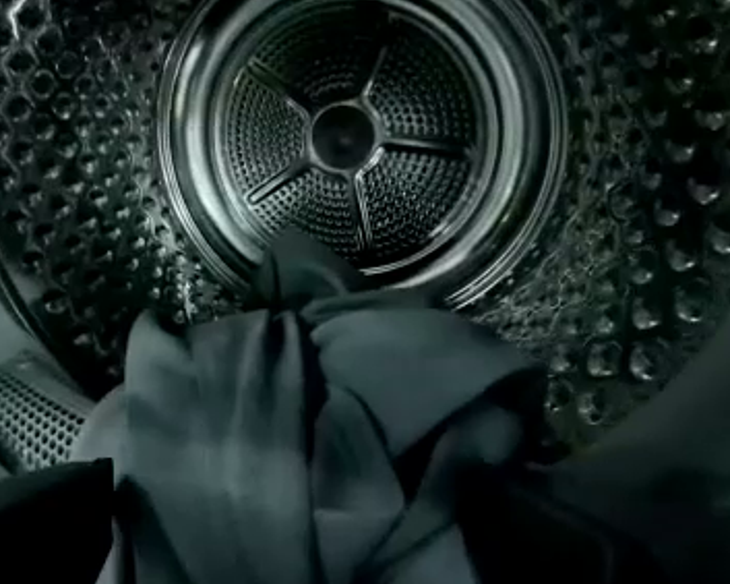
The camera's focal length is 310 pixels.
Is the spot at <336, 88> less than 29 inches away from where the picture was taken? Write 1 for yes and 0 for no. 1
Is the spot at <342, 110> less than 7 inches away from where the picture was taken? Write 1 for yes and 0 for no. 0
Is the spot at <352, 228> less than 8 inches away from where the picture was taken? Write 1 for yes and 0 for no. 0
